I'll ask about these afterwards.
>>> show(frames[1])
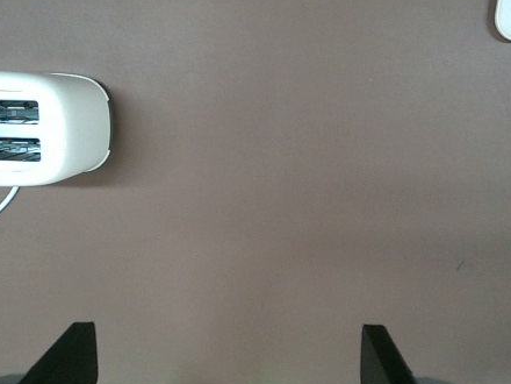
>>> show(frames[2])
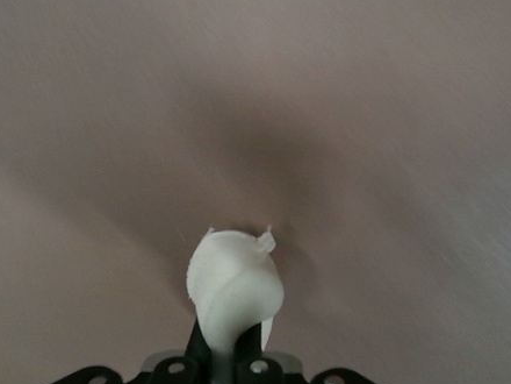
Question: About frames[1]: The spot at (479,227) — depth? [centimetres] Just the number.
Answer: 68.3

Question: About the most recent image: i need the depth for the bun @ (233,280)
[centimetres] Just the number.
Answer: 13.9

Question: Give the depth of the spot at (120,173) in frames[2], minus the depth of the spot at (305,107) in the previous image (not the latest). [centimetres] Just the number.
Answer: -47.8

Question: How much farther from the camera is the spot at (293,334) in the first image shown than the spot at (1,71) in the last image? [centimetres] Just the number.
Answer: 55.2

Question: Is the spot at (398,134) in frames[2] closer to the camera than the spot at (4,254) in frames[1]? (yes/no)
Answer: Yes.

